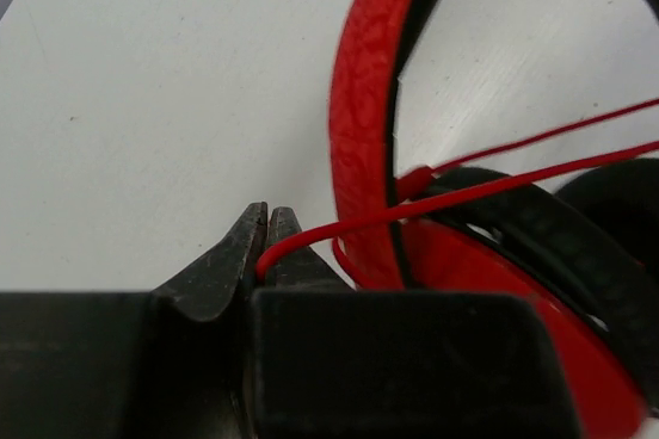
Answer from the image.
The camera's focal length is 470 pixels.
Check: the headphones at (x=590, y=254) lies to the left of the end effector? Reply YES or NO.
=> NO.
